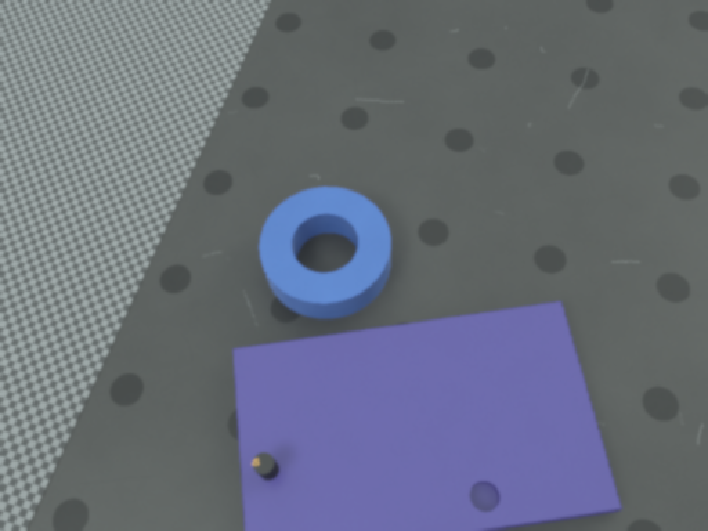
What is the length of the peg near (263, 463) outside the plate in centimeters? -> Approx. 1.5 cm
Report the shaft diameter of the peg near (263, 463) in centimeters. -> Approx. 0.9 cm
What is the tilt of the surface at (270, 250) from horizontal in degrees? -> Approx. 0 deg
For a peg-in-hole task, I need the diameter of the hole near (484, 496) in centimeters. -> Approx. 1.2 cm
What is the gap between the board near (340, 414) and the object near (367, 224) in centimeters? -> Approx. 1.1 cm
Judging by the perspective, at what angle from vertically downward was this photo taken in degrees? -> Approx. 26 deg
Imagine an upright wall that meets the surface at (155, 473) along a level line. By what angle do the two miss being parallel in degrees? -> Approx. 90 deg
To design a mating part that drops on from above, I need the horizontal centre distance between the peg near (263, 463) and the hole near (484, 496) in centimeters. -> Approx. 9.1 cm
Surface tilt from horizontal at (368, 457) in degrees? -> Approx. 0 deg
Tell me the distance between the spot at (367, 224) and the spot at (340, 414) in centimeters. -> Approx. 9.1 cm
